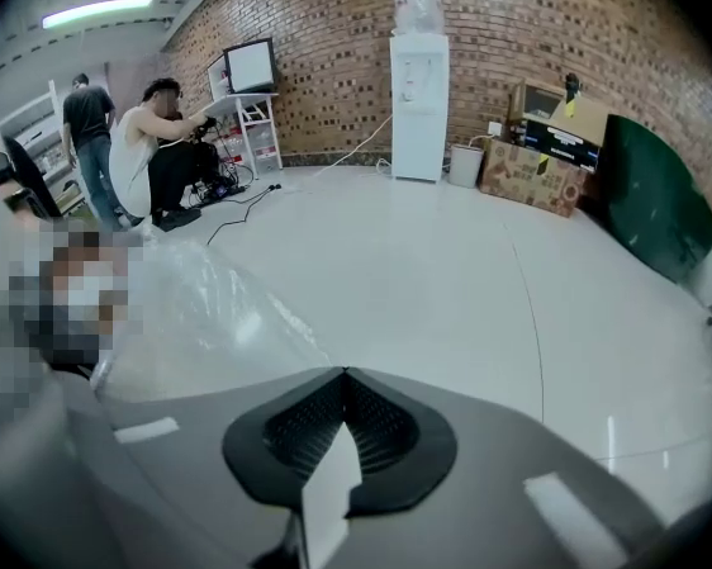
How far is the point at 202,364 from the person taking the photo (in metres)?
0.314

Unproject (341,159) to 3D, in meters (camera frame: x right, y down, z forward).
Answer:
(-0.121, -1.109, 1.490)

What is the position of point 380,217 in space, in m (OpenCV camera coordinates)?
(0.099, -0.264, 0.723)

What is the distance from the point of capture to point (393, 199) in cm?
85.6

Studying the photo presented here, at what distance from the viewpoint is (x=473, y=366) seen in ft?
1.018

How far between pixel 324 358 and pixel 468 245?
550 millimetres

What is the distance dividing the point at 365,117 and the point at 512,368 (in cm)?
174.4

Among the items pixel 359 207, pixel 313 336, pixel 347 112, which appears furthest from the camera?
pixel 347 112

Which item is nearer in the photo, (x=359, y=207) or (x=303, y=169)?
(x=359, y=207)

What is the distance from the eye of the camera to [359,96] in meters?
1.096

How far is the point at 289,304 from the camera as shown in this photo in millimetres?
432

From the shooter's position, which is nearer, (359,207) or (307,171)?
(359,207)

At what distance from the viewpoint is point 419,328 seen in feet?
1.234

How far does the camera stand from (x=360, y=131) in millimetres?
1289

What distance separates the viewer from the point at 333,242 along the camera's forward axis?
0.610 meters

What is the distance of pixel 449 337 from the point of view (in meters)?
0.357

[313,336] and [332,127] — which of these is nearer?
[313,336]

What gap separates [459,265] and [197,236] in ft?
3.614

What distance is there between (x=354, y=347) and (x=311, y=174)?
144.1cm

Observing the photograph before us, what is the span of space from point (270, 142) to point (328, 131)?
1.929 feet

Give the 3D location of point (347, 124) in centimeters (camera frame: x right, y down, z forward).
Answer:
(-5.5, -131.4, 128.1)

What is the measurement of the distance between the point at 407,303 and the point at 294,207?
728mm

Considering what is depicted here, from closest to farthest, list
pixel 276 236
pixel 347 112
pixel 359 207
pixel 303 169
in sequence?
pixel 276 236 → pixel 359 207 → pixel 347 112 → pixel 303 169
